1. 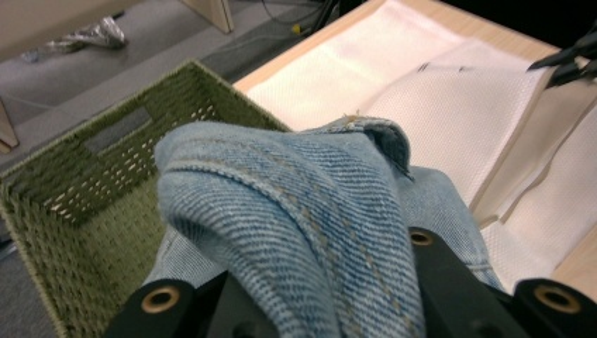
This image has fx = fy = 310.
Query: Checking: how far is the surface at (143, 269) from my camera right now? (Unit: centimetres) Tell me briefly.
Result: Maybe 35.0cm.
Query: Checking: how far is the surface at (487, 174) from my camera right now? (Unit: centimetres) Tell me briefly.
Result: 31.5cm, roughly.
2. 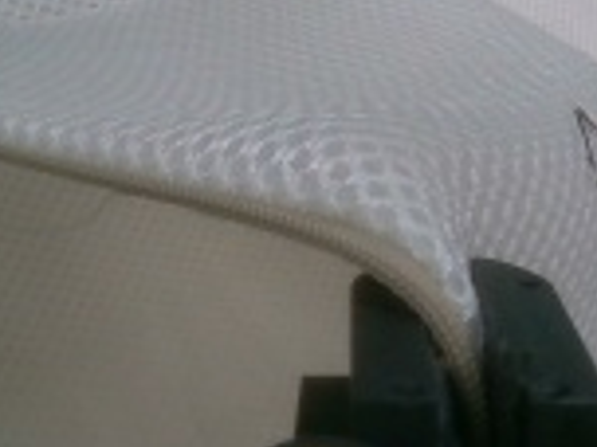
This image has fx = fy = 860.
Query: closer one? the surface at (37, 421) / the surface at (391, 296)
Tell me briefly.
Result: Closer: the surface at (391, 296)
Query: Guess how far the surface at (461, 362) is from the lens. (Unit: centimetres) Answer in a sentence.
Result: I'd estimate 9.3cm.
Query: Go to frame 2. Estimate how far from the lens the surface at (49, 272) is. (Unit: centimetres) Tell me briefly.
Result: Maybe 22.2cm.
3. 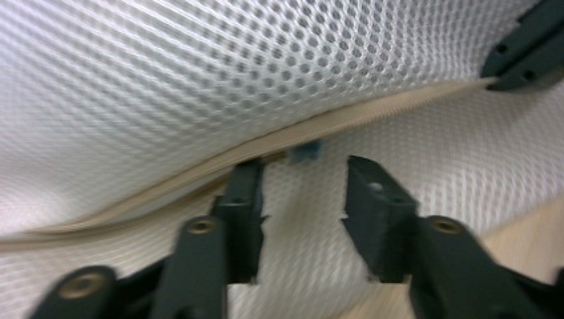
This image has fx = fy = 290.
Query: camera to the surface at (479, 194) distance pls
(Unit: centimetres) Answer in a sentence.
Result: It's 10.6cm away.
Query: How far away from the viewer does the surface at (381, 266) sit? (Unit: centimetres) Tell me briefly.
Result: Close to 7.1cm.
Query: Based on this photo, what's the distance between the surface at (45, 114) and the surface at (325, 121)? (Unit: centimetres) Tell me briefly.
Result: 9.5cm
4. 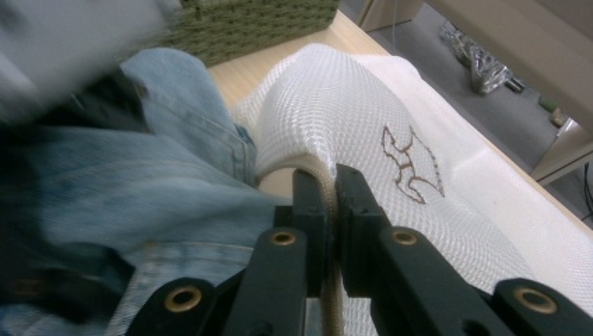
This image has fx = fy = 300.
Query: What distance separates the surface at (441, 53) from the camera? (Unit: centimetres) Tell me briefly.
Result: 213.9cm.
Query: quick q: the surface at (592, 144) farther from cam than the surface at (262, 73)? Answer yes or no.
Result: yes
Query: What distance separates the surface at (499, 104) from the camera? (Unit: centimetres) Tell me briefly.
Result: Depth: 201.8cm.
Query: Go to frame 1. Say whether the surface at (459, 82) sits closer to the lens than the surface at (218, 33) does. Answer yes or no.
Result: yes
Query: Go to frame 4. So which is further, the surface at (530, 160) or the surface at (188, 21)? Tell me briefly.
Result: Looks like the surface at (530, 160).
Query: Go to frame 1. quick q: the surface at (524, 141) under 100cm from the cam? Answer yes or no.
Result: yes
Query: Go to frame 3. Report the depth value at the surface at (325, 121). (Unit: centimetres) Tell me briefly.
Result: 9.9cm, roughly.
